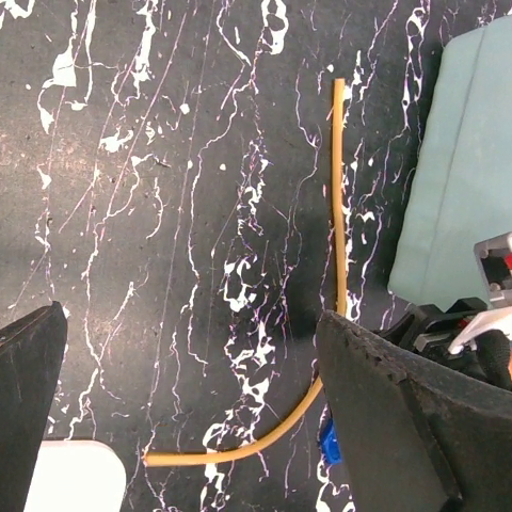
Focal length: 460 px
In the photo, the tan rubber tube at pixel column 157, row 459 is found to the left of the gripper.
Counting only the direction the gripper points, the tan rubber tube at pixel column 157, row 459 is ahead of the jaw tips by two centimetres.
